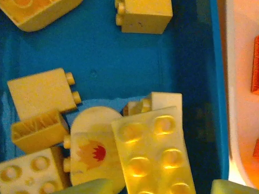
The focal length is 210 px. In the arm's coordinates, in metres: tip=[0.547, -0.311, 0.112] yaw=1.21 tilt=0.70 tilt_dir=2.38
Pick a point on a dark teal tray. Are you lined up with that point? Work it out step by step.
Dark teal tray: at (148, 54)
Where the gripper would land if lowered vertically: (151, 183)
Gap right in the picture ≈ 0.015 m
Gap up in the picture ≈ 0.102 m
Picture right, in the arm's axes = (cos(yaw), sin(yaw)) = (cos(1.21), sin(1.21)) = (0.353, 0.936)
Picture up, in the arm's axes = (-sin(yaw), cos(yaw)) = (-0.936, 0.353)
Move = gap right · picture right + gap up · picture up = 0.015 · (0.353, 0.936) + 0.102 · (-0.936, 0.353) = (-0.090, 0.050) m
Target = tip + move = (0.547, -0.311) + (-0.090, 0.050) = (0.457, -0.261) m
Length of the move = √((-0.090)² + 0.050²) = 0.103 m
Lined up (within 0.02 m)? 0.103 ≥ 0.02, so no
